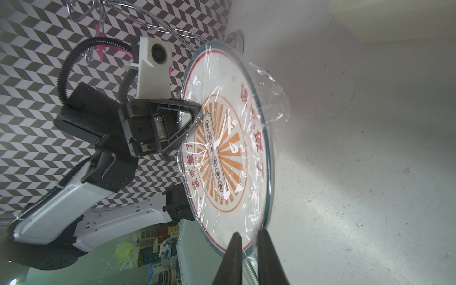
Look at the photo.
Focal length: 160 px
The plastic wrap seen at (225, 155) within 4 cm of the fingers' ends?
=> No
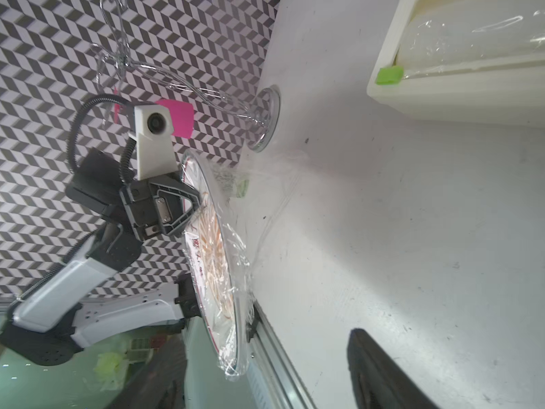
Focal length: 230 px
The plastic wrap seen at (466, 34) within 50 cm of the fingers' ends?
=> Yes
